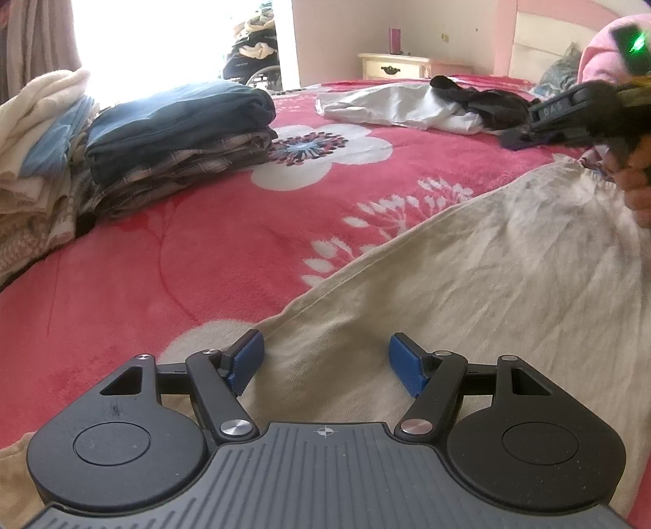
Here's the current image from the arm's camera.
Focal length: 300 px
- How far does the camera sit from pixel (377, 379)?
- about 0.135 m
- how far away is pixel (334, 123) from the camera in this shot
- about 0.486 m
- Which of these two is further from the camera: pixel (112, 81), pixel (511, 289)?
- pixel (112, 81)
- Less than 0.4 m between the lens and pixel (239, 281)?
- yes
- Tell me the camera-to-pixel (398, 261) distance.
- about 0.184 m
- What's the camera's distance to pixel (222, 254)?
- about 0.231 m
